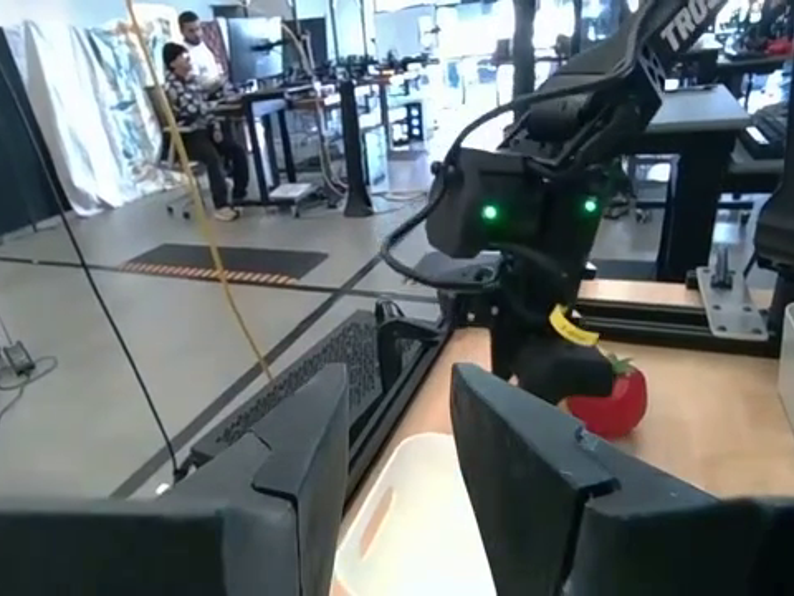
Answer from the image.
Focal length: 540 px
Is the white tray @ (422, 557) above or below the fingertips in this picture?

The white tray @ (422, 557) appears below the fingertips in the picture.

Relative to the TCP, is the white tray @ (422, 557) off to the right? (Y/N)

Y

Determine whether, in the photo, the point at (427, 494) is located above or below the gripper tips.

The point at (427, 494) appears below the gripper tips in the photo.

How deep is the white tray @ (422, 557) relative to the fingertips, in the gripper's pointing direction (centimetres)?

The white tray @ (422, 557) is 20.0 cm ahead.

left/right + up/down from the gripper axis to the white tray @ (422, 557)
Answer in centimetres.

Go 4.0 cm right and 24.5 cm down.

